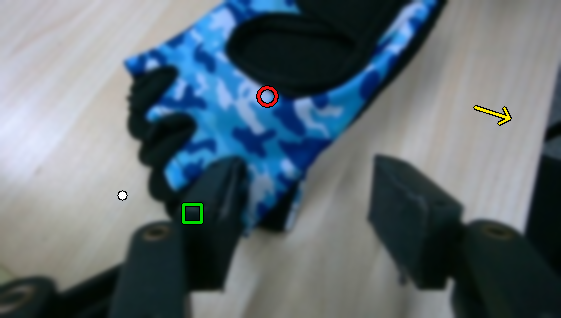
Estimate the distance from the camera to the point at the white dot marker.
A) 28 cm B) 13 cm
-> B)
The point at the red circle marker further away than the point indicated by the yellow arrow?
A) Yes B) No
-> B)
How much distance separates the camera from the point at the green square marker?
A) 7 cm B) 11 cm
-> A)
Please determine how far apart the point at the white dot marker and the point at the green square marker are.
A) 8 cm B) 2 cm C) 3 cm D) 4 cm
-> A)
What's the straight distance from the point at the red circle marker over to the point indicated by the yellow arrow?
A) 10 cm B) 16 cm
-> A)
